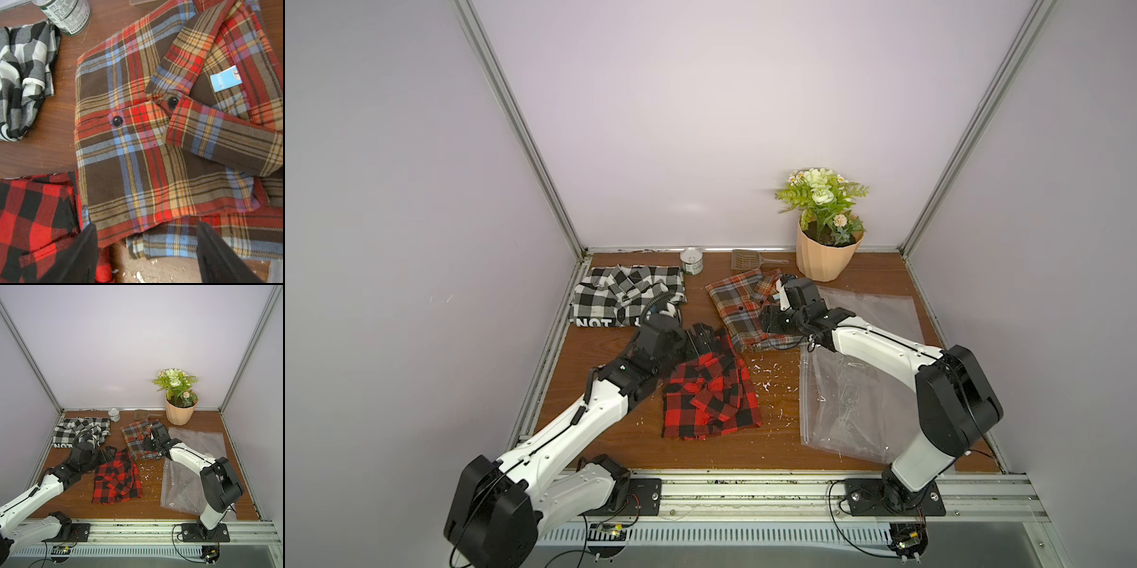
Question: Give the straight-line distance between the brown-orange plaid shirt near (140, 147) and the tool tip.
A: 227mm
B: 115mm
C: 82mm
D: 162mm
Answer: B: 115mm

